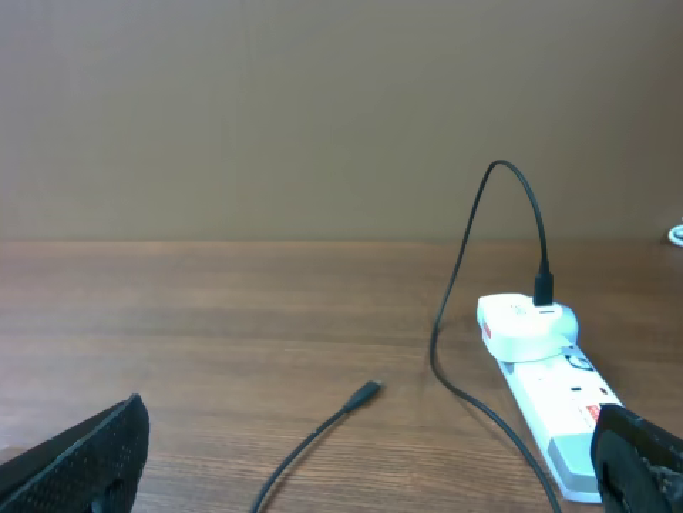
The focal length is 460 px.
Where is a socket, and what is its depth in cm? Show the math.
Pixel: (554, 392)
Edges: (521, 410), (597, 371)
Apparent span = sqrt((597 - 521)^2 + (410 - 371)^2) = 85 px
Real span ≈ 6.5 cm
Depth = focal length * real span / apparent span = 460 * 6.5 / 85 = 35.2 cm
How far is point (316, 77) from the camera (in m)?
0.56
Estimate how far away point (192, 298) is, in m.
0.52
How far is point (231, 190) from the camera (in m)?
0.64
